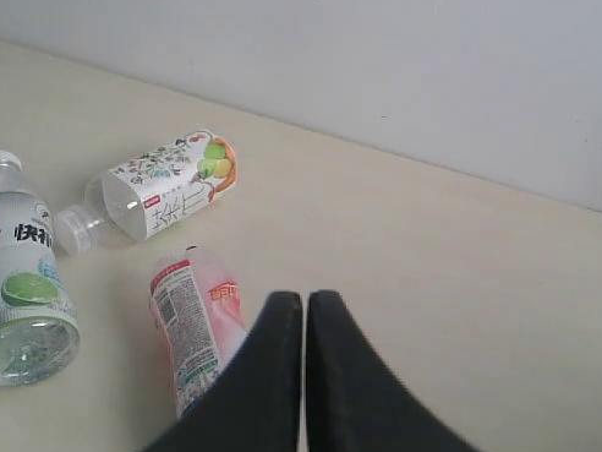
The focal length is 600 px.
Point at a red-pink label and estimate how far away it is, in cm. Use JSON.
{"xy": [191, 323], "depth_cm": 41.2}
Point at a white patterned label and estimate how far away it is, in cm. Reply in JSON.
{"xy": [163, 190], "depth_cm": 53.1}
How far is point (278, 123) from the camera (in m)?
0.733
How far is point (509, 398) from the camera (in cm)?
46.6
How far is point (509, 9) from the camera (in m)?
0.567
